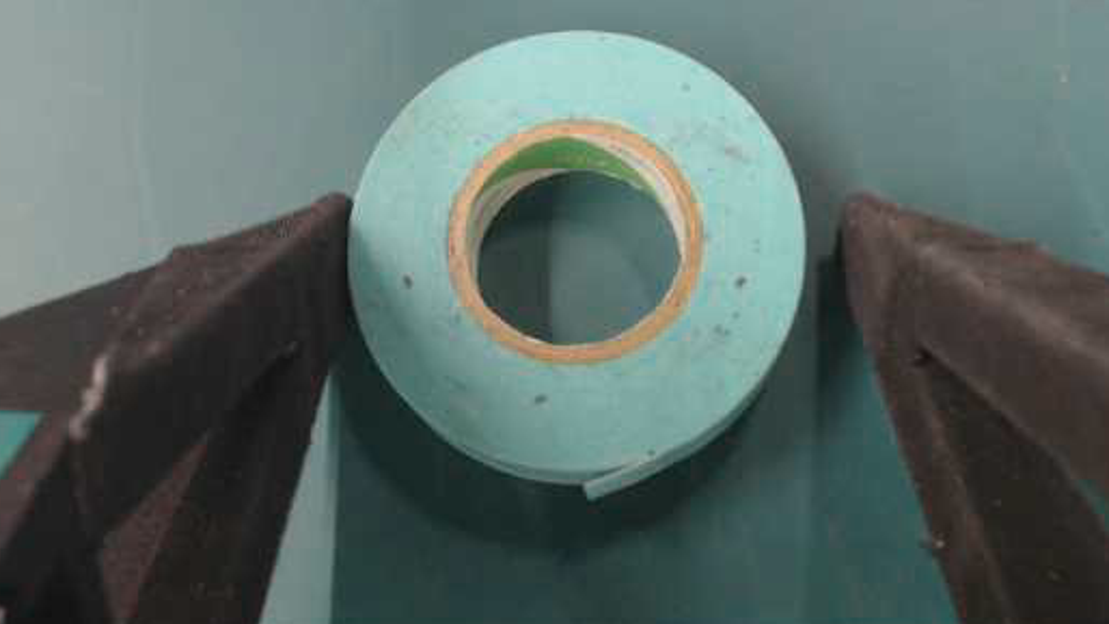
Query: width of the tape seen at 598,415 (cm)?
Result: To fit around the tape seen at 598,415, the fingers should spread 5.3 centimetres.
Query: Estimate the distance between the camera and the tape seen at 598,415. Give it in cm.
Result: The distance from the camera to the tape seen at 598,415 is 15.6 centimetres.
